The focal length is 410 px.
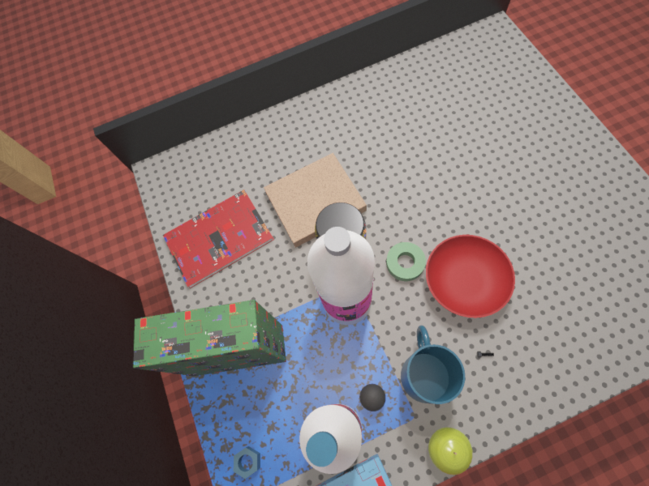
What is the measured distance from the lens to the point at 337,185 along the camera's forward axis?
0.81 metres

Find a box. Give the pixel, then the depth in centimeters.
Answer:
(311, 196), 80.1 centimeters

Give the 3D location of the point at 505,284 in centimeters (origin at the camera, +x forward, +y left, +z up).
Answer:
(71.2, -31.5, -7.3)

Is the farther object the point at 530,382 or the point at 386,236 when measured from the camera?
the point at 386,236

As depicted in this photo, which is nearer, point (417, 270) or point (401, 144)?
point (417, 270)

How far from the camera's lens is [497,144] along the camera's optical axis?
83.6 centimetres

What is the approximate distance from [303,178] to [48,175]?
1.33 meters

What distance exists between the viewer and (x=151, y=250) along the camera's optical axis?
1.49 metres

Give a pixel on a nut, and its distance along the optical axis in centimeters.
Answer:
(238,465), 65.1 centimeters

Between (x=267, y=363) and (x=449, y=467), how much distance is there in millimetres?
322

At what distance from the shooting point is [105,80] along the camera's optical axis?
71.21 inches

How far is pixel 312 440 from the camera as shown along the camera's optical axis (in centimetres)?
39.6

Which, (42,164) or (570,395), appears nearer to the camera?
(570,395)

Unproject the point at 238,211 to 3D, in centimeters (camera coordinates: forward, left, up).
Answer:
(82.1, 17.4, 6.3)

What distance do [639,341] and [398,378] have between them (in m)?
0.41

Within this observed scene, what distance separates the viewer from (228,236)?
80.3 cm

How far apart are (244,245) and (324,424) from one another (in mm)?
416

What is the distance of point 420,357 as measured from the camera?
0.70 m

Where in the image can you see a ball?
(372, 397)

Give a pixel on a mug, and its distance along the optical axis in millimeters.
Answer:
(432, 372), 687 millimeters

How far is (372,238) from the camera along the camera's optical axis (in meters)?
0.79
